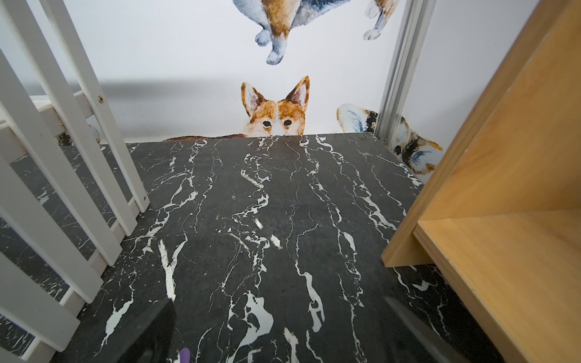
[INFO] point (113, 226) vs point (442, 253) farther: point (113, 226)
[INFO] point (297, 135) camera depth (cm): 51.2
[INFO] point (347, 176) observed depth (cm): 36.0
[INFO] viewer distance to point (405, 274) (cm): 22.6
